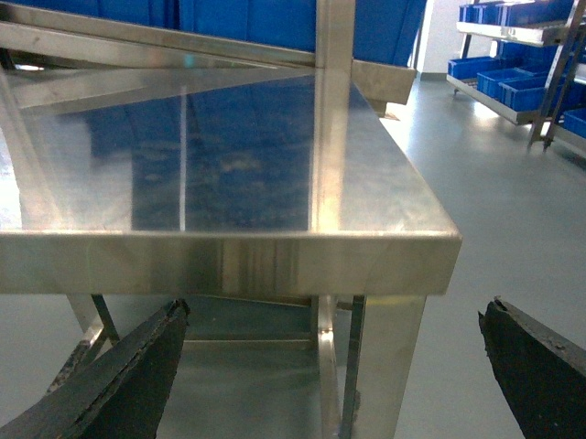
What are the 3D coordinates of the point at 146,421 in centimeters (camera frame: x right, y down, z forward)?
(-3.4, 4.4, 8.3)

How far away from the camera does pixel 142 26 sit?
2.205ft

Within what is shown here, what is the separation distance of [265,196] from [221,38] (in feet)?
1.899

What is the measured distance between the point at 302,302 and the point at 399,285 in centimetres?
91.0

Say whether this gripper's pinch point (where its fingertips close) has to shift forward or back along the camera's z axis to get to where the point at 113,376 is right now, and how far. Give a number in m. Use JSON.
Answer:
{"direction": "back", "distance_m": 0.029}

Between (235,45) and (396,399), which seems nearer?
(396,399)

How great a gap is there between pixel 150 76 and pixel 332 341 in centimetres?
69.9

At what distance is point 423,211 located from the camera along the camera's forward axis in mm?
206

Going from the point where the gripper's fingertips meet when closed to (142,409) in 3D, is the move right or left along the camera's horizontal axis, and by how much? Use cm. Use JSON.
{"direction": "left", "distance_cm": 4.4}

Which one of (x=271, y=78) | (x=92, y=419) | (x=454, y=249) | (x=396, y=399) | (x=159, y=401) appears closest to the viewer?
(x=92, y=419)

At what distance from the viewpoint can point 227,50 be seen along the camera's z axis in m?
0.690

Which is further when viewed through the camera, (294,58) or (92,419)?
(294,58)

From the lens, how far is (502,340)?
0.291ft

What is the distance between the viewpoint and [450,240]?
186mm

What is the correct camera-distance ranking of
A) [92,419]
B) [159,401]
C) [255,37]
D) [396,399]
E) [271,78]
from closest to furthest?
[92,419], [159,401], [396,399], [271,78], [255,37]

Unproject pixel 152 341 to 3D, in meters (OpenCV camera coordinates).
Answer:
(-0.033, 0.026, 0.083)

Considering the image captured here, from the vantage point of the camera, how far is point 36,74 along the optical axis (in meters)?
0.606

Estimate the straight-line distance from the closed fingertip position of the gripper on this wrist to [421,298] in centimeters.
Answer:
13.5

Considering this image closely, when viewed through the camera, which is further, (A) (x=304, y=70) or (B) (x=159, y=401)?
(A) (x=304, y=70)

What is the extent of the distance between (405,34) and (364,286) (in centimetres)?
66.7

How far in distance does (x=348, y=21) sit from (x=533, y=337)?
2.155 ft

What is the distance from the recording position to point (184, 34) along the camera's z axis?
2.223ft

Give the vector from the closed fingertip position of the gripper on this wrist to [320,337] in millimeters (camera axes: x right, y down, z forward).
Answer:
(44, 252, 811)

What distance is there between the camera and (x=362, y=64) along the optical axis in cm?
70.3

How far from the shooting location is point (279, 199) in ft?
0.731

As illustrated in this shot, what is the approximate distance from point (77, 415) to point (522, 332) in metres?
0.091

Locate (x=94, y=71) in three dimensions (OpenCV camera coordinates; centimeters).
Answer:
(-35.7, -27.3, 63.8)
